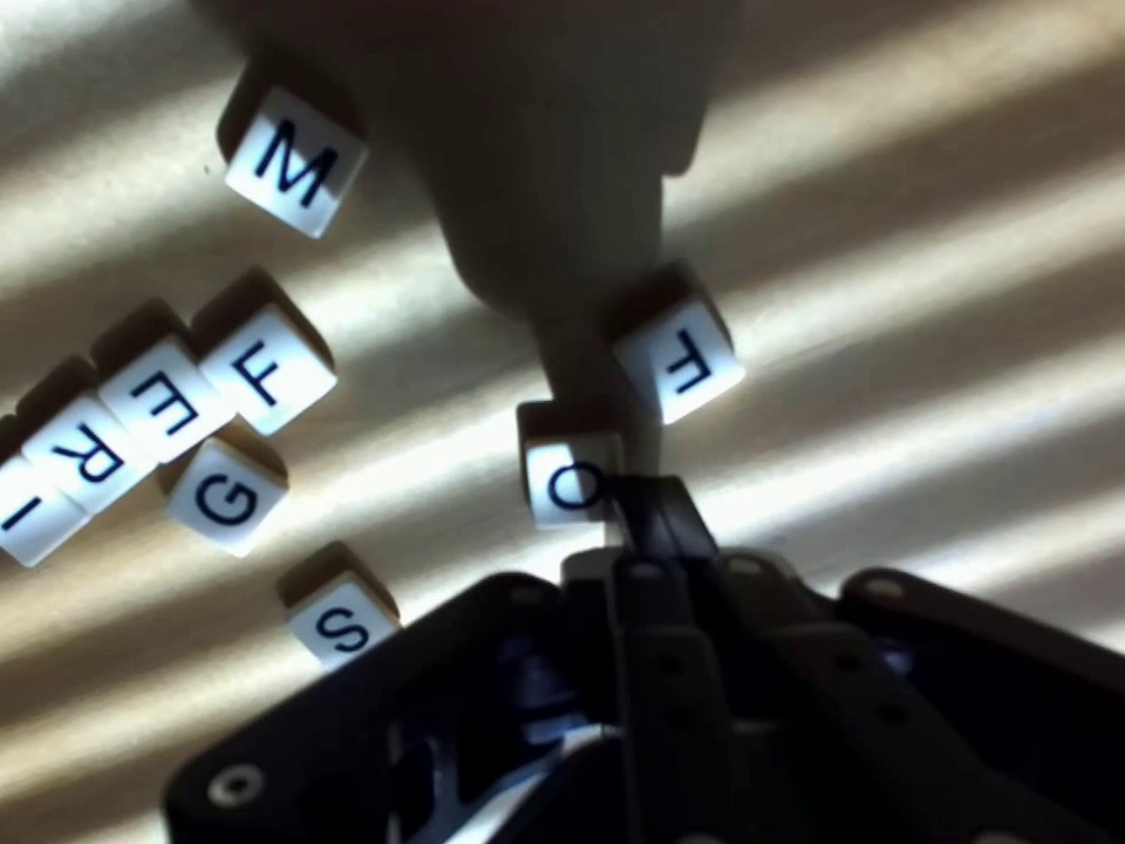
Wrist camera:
<question>I'd like the distance from the camera to the tile at (294, 165).
A: 14 cm
B: 23 cm
C: 37 cm</question>
<answer>A</answer>
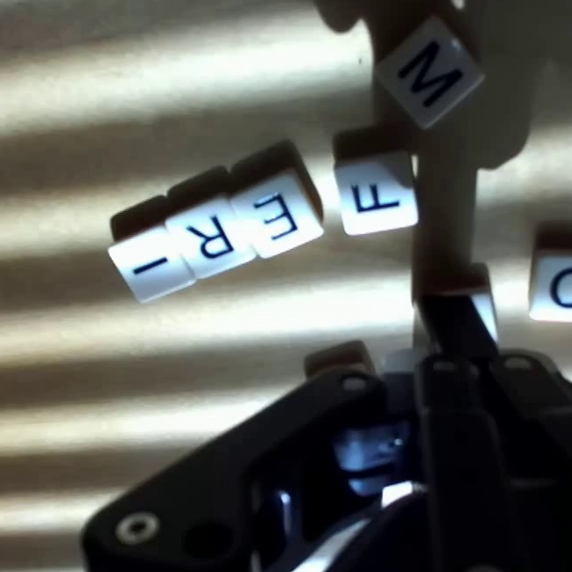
<question>I'd like the distance from the camera to the tile at (427, 73).
A: 59 cm
B: 15 cm
C: 7 cm
D: 29 cm</question>
<answer>B</answer>
